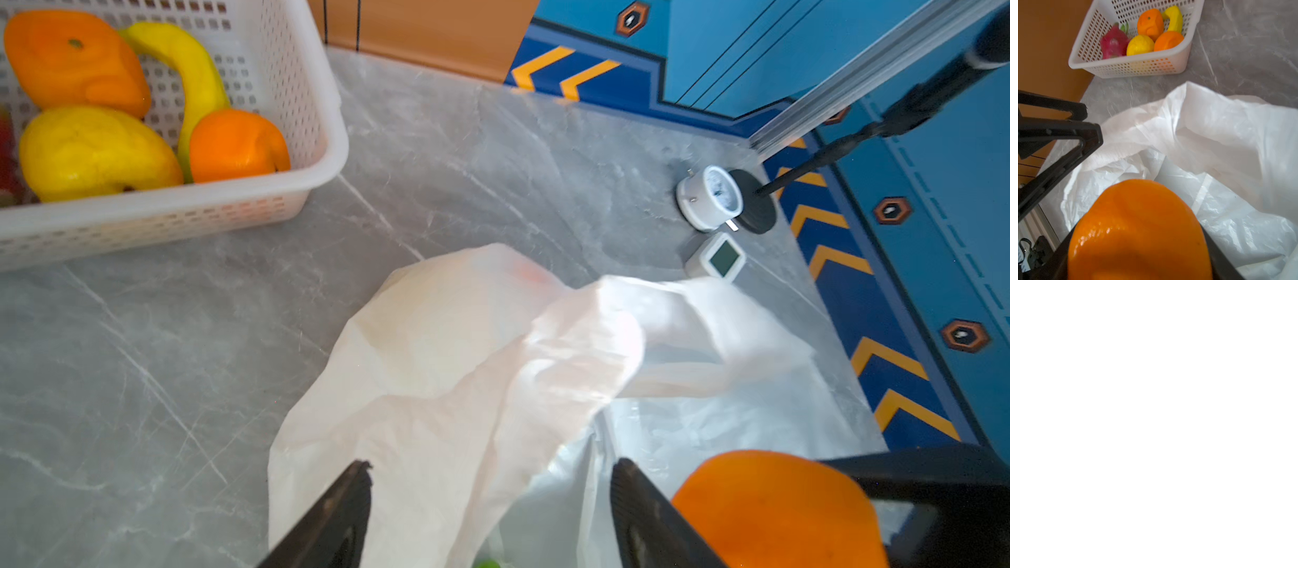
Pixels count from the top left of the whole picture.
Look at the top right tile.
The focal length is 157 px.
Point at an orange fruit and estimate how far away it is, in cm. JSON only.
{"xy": [1138, 230], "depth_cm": 6.0}
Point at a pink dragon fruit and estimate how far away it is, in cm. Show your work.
Location: (1113, 43)
Edge pixels: (1100, 43), (1128, 38)
Span in pixels = sqrt((1128 - 1100)^2 + (43 - 38)^2) = 28 px
Actual span ≈ 7.7 cm
Depth = focal length * actual span / span in pixels = 157 * 7.7 / 28 = 43.2 cm
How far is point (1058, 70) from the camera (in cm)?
51.1
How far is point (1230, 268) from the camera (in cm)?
6.9
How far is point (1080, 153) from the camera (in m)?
0.107
